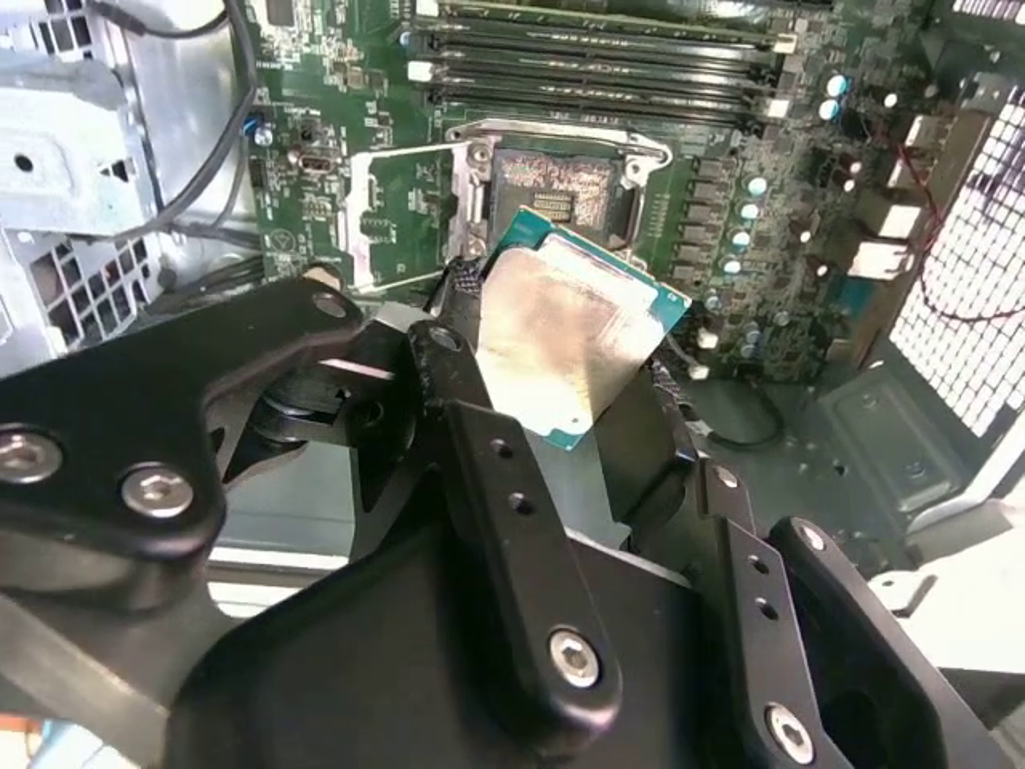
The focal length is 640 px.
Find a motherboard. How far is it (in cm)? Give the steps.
Position in the image: (695, 135)
Opposite edges: (255, 191), (920, 191)
Size in pixels = 920 − 255 = 665 px
Physical size ≈ 30.4 cm
Depth = focal length × physical size / size in pixels = 640 × 30.4 / 665 = 29.3 cm
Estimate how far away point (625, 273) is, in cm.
13.9
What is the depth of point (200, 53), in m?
0.28
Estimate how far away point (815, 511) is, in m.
0.28
